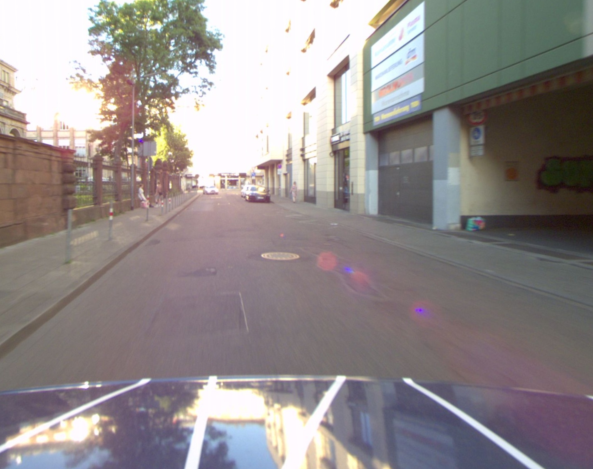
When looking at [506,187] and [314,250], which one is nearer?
[314,250]

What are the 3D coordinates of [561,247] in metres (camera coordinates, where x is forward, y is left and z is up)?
(11.10, -6.23, -0.20)

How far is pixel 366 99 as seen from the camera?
61.4 ft

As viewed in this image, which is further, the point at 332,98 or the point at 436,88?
the point at 332,98

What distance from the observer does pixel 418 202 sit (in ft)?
51.8

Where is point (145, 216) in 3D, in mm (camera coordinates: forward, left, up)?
(17317, 7386, 810)

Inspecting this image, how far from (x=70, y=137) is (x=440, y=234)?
76.8 metres

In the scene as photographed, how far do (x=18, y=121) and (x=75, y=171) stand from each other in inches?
1242

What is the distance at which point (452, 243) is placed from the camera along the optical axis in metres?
11.6

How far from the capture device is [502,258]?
9.79 metres

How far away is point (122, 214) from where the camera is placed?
16806 mm

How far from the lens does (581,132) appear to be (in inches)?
555

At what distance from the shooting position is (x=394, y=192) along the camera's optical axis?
58.4ft

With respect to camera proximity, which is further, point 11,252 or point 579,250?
point 579,250

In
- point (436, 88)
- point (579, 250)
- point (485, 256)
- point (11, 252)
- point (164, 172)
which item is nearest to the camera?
point (11, 252)

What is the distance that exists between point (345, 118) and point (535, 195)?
1059 cm

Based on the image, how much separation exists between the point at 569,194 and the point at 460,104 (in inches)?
192

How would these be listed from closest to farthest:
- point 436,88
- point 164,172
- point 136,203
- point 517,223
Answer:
point 436,88
point 517,223
point 136,203
point 164,172

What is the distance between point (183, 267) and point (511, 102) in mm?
9443

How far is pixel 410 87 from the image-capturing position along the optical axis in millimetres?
14637

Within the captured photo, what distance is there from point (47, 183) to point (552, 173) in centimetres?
1557

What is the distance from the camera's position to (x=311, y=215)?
2137cm

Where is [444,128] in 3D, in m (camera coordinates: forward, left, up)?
(13.12, -4.50, 3.46)
